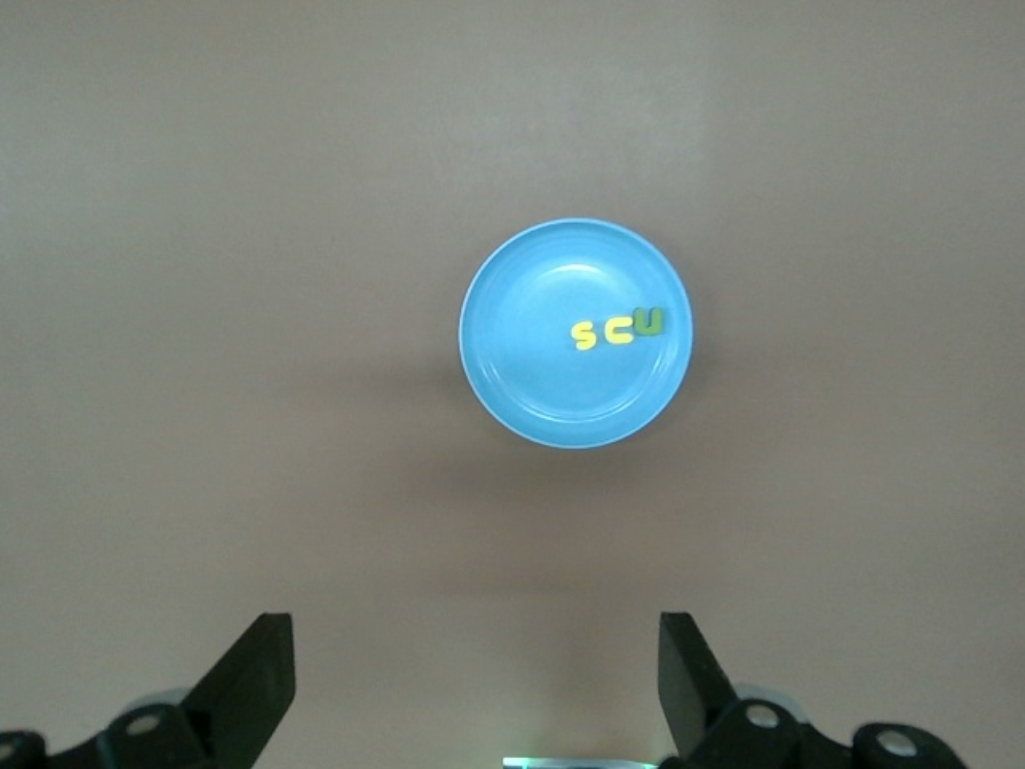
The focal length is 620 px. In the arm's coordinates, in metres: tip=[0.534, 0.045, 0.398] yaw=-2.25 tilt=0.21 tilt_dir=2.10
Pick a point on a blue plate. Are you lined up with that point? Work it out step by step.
Blue plate: pixel (574, 321)
Going straight down, the gripper lands at: (538, 335)
Offset right in the picture ≈ 0.031 m
Offset up in the picture ≈ 0.012 m
Picture right, in the arm's axes = (cos(yaw), sin(yaw)) = (cos(-2.25), sin(-2.25)) = (-0.628, -0.778)
Picture up, in the arm's axes = (-sin(yaw), cos(yaw)) = (0.778, -0.628)
Move = offset right × picture right + offset up × picture up = 0.031 × (-0.628, -0.778) + 0.012 × (0.778, -0.628) = (-0.010, -0.032) m
New position = tip + move = (0.534, 0.045) + (-0.010, -0.032) = (0.524, 0.013) m
Distance to move = √((-0.010)² + (-0.032)²) = 0.034 m
Lined up (within 0.02 m)? 0.034 ≥ 0.02, so no
